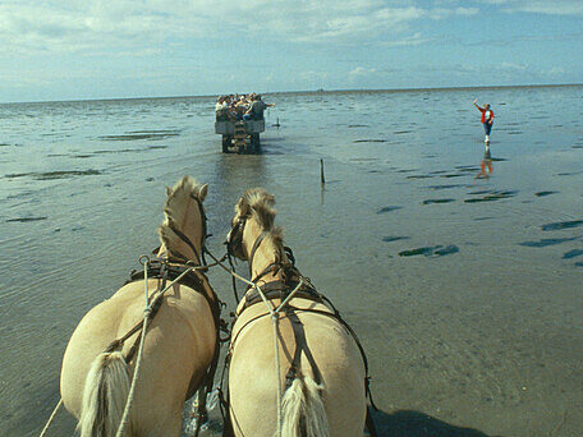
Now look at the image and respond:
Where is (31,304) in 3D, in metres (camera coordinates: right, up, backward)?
(-3.73, -1.21, -7.22)

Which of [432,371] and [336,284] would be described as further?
[336,284]

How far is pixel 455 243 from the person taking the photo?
10453mm

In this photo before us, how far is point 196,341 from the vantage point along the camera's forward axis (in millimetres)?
3552

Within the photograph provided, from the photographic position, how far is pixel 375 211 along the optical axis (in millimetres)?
12994

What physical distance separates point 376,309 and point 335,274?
145 centimetres

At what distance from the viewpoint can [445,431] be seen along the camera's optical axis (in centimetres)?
511

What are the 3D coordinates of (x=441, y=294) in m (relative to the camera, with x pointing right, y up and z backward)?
(1.98, -0.99, -8.01)

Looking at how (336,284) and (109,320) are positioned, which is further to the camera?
(336,284)

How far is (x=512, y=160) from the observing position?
21435 mm

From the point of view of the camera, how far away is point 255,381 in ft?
9.83

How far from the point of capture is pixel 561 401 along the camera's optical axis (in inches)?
219

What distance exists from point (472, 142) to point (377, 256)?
2099 cm

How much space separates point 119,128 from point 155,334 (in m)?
48.5

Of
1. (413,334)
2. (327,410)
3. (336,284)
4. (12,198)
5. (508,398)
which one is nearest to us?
(327,410)

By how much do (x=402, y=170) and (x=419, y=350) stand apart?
1369 cm

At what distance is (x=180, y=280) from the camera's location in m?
3.82

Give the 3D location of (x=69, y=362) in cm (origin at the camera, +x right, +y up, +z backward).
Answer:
(-139, -87, -321)

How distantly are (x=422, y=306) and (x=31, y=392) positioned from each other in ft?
16.2

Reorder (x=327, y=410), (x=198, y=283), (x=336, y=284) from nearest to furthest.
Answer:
(x=327, y=410) < (x=198, y=283) < (x=336, y=284)

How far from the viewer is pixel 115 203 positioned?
13955mm

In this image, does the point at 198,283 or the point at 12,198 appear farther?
the point at 12,198

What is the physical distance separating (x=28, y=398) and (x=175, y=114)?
247 ft
